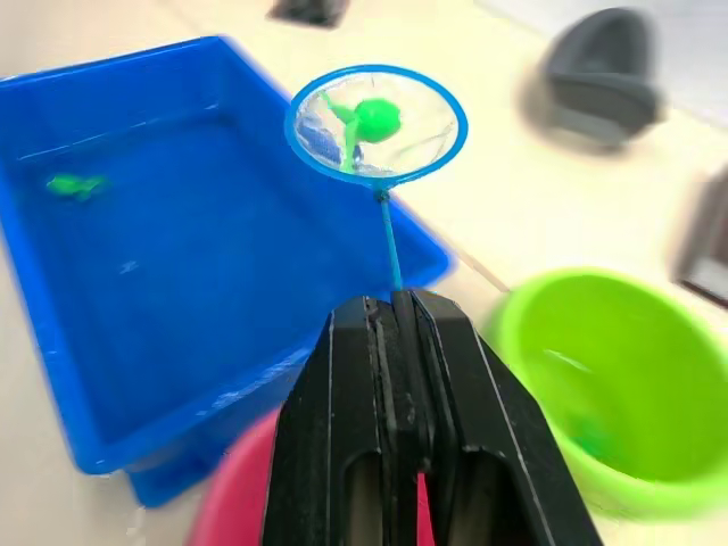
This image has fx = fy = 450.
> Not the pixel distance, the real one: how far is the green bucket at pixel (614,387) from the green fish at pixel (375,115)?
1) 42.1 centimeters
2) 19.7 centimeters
2) 19.7 centimeters
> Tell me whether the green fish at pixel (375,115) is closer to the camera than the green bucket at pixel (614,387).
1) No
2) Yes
2) Yes
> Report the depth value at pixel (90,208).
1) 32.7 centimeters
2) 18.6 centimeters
1) 32.7 centimeters
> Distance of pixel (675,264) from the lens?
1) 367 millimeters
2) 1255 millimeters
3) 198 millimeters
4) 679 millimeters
1) 367 millimeters
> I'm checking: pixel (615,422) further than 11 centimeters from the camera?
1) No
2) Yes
2) Yes
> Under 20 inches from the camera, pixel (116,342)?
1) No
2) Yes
2) Yes
